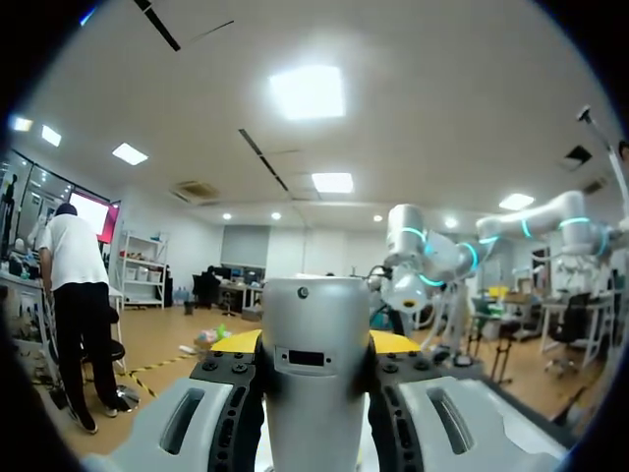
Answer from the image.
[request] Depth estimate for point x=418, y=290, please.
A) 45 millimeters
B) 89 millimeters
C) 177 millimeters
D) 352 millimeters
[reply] D
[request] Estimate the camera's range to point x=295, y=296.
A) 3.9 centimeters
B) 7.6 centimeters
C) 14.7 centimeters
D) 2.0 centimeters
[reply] B
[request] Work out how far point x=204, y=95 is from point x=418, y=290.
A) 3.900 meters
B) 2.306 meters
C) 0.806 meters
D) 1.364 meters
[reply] B
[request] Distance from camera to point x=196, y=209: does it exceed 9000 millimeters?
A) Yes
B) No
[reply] B
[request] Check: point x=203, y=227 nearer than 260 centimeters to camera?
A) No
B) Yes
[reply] A
